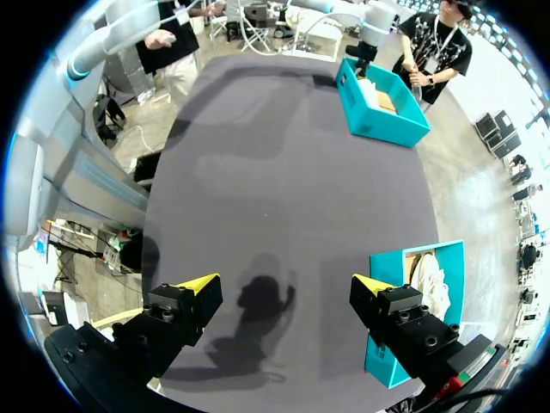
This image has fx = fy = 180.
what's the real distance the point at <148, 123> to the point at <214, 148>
about 175 cm
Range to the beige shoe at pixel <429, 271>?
about 38 cm
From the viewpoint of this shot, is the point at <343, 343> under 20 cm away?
no
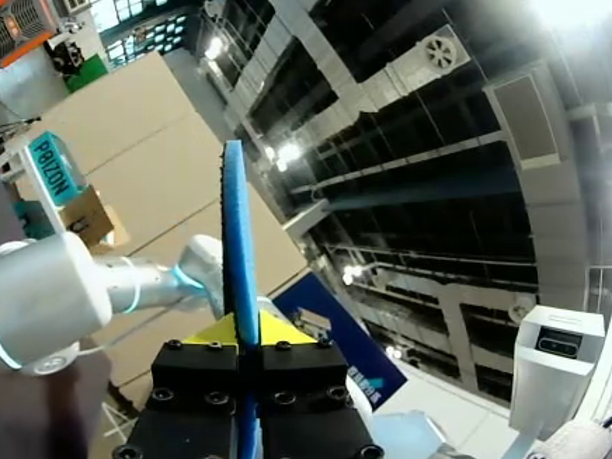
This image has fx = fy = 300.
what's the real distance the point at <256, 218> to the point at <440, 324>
about 661 cm
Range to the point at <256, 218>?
about 218 cm
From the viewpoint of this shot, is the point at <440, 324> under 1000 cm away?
yes
